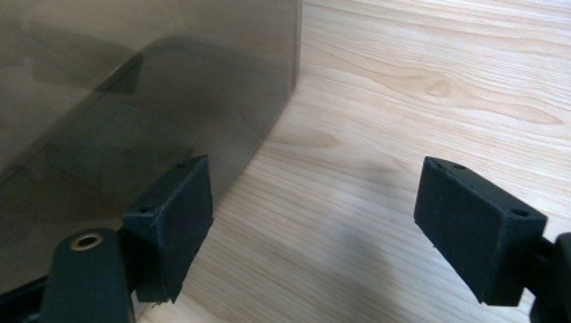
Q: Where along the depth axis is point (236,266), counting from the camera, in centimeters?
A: Approximately 12.5 cm.
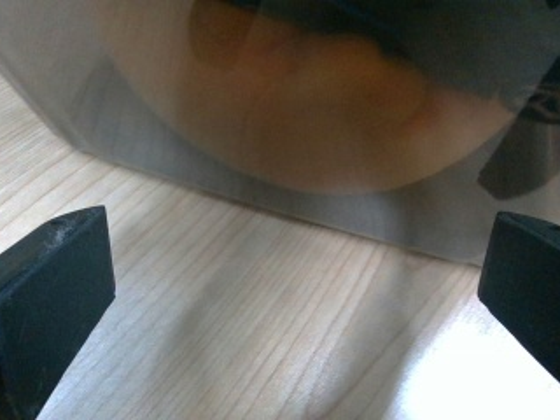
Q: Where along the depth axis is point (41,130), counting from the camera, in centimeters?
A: Approximately 15.1 cm.
